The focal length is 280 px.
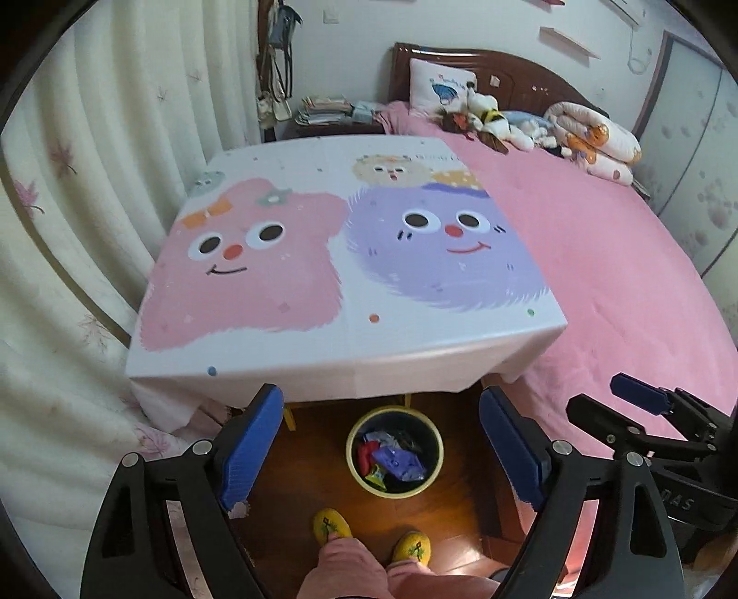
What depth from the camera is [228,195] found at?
525 mm

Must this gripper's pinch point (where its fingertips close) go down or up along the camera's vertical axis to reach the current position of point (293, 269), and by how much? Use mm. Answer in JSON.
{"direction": "up", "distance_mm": 106}

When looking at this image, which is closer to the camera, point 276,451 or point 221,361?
point 221,361

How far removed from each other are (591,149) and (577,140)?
109mm

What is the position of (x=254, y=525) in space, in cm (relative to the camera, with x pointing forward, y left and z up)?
(69.1, 42.0, -68.6)

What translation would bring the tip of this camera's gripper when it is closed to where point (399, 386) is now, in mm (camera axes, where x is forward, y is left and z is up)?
(313, -27, -76)

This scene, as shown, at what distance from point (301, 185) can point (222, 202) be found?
17.7cm

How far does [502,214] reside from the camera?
0.543 metres

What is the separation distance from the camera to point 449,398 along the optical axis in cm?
100.6

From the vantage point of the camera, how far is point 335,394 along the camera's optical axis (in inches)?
16.74

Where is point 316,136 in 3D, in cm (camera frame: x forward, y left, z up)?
(124.9, 34.0, 93.2)

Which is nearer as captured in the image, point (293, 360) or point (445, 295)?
point (293, 360)

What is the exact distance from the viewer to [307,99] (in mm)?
1236

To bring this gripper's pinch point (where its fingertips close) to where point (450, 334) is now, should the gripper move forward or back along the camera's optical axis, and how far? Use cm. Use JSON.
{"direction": "forward", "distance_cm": 24.6}

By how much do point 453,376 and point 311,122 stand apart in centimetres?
141.2

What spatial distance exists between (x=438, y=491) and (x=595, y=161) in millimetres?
1981

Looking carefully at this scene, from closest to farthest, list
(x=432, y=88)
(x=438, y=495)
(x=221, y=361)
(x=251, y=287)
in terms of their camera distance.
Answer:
(x=221, y=361), (x=251, y=287), (x=438, y=495), (x=432, y=88)

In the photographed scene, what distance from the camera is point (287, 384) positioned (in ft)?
1.212

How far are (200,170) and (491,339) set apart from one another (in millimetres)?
815

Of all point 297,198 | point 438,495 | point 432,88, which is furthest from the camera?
point 432,88

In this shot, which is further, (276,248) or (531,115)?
(531,115)

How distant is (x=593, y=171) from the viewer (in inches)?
50.45

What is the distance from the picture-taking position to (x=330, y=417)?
940 mm

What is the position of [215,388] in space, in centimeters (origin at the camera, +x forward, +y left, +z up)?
(35.2, 23.8, -10.2)

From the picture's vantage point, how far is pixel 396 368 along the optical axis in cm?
38.5

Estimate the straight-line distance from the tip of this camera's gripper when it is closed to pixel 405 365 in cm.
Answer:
25.4

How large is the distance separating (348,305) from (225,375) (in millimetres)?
190
